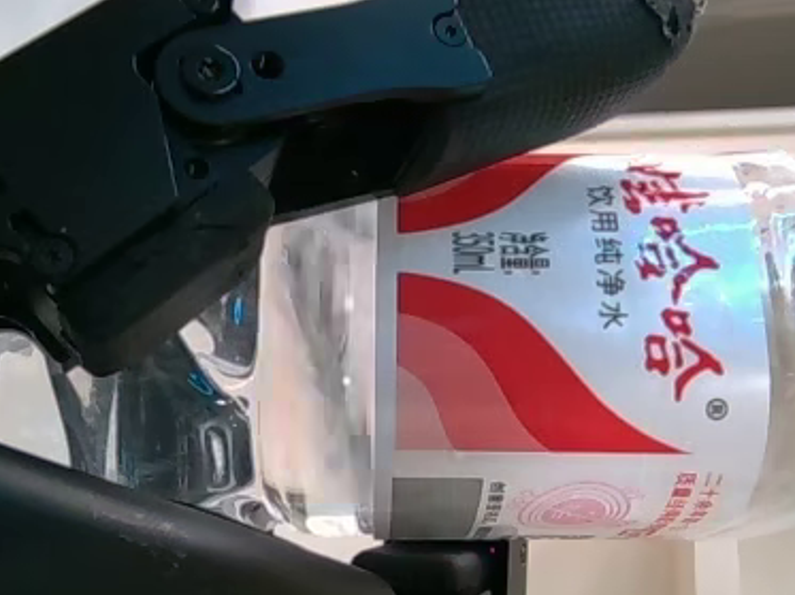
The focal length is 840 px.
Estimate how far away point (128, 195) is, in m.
0.077
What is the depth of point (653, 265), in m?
0.103
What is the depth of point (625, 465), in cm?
10.4
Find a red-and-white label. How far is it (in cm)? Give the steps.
Position in the image: (572, 378)
Opposite edges: (382, 347), (766, 347)
Apparent span = 766 - 382 = 384 px
Real span ≈ 4.7 cm
Distance from the camera = focal length * real span / apparent span = 840 * 4.7 / 384 = 10.3 cm
